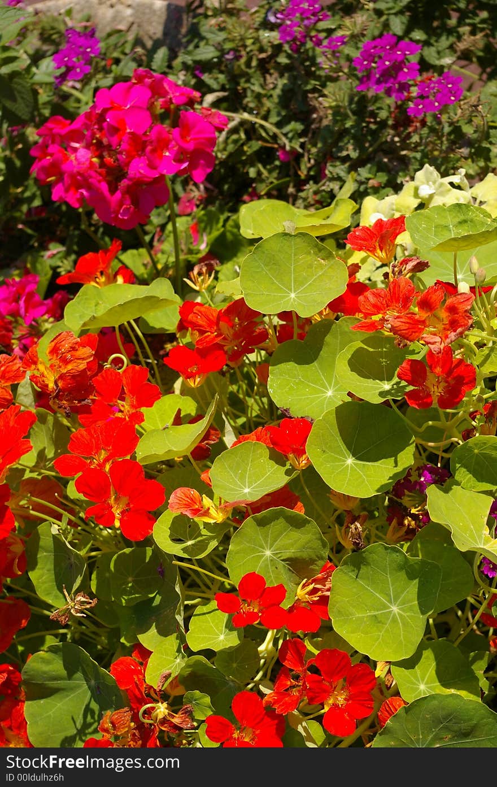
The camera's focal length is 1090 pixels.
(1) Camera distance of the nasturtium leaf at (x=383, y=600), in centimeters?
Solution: Approximately 57.9 cm
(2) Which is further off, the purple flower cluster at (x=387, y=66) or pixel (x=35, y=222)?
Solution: Pixel (x=35, y=222)
